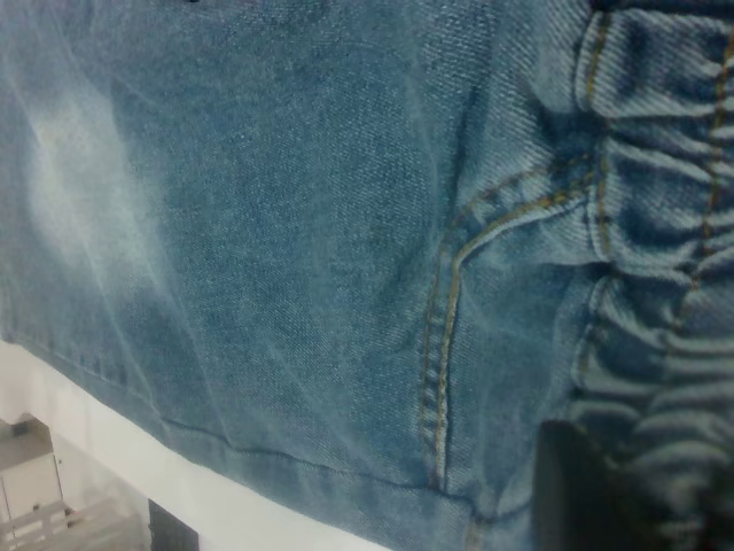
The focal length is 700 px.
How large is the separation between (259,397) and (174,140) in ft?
0.333

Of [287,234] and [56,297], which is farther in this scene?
[56,297]

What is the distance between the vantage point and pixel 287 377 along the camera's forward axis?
0.246 metres

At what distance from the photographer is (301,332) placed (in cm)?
23.4

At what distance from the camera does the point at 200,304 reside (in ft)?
0.903

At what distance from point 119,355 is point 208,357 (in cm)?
9.9

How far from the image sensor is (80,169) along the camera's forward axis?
1.095ft

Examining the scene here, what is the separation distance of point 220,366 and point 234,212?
0.214 ft

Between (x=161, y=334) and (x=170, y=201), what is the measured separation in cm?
7.2

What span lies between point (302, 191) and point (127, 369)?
185 millimetres

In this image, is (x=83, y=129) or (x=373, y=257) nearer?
(x=373, y=257)

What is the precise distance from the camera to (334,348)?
0.220 meters

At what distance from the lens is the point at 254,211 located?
0.240m

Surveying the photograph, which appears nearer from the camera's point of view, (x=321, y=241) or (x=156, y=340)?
(x=321, y=241)

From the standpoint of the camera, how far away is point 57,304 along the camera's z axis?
41.2cm

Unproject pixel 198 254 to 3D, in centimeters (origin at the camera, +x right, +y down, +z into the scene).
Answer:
(-6.2, -1.0, 26.9)

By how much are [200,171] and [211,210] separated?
15mm

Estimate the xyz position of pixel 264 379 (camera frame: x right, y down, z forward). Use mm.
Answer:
(-36, 36, 258)

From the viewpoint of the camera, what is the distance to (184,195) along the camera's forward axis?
0.876 feet

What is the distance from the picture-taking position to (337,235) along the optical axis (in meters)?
0.205

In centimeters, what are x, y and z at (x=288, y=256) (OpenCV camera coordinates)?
(-2.4, -0.8, 23.1)
